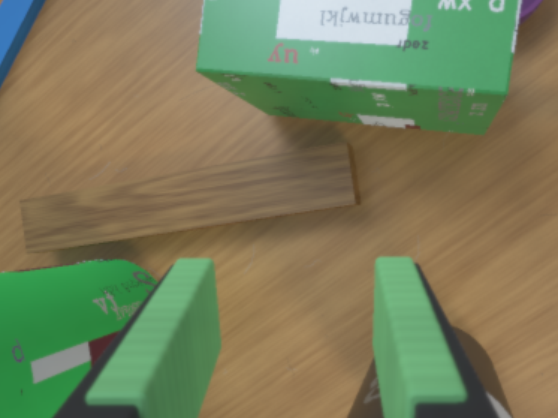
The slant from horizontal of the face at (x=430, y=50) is 0 deg.
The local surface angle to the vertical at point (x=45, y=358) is 0 deg.
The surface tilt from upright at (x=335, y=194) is 90 deg.
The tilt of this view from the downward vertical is 18 deg.
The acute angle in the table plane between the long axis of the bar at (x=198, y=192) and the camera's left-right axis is 8 deg.
